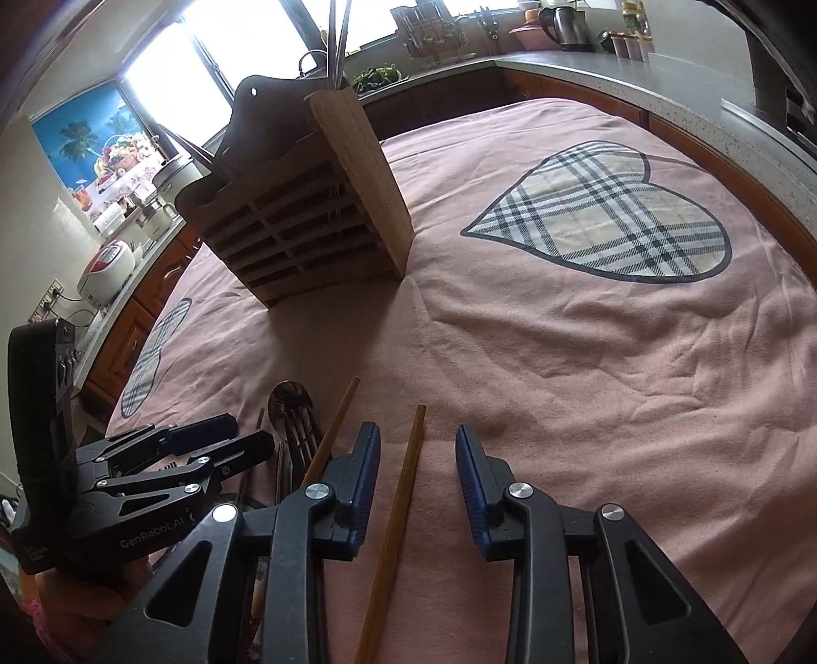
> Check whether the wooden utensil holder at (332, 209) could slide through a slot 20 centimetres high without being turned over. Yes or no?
yes
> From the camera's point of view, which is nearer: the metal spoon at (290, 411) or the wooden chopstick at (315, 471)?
the wooden chopstick
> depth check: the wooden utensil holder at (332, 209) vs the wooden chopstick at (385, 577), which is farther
the wooden utensil holder
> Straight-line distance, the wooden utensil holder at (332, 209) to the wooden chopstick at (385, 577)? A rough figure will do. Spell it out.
twenty centimetres
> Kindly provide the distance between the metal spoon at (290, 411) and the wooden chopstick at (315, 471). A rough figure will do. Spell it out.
four centimetres
